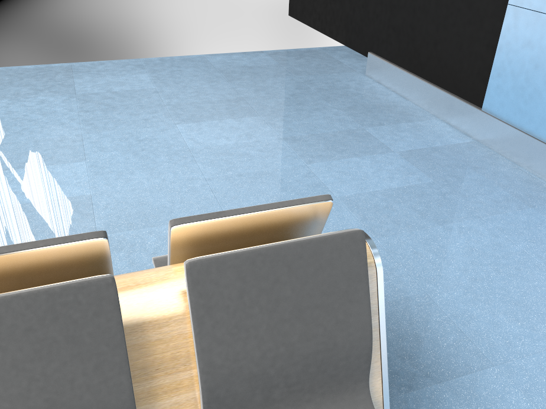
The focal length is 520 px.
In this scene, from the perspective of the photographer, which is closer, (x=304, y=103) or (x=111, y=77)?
(x=304, y=103)

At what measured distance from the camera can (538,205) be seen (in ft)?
11.0

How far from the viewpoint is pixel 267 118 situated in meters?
4.50

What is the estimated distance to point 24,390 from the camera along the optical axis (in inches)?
46.0

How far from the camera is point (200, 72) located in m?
5.57

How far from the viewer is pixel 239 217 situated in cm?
147

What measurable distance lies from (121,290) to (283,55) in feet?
17.6

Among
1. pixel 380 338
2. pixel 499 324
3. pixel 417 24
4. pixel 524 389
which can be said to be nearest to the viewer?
pixel 380 338

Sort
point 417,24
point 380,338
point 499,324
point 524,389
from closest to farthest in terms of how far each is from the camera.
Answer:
1. point 380,338
2. point 524,389
3. point 499,324
4. point 417,24

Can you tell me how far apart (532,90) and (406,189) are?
3.90 feet

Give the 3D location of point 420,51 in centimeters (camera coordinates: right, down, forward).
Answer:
(150, -157, 534)

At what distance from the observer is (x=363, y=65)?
19.8ft

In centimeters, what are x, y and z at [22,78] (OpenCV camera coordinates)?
(-250, -126, 522)

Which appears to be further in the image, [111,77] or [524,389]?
[111,77]

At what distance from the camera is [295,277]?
53.5 inches

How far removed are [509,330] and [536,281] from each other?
1.52 feet

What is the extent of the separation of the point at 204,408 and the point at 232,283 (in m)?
0.34

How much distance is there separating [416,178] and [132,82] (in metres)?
3.05

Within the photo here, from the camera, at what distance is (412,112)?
475 cm

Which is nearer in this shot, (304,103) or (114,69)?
(304,103)

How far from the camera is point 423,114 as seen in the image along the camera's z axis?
472 centimetres

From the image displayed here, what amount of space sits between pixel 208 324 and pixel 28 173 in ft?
4.83

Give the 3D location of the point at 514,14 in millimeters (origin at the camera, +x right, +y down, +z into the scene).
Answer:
(1719, -1352, 3726)
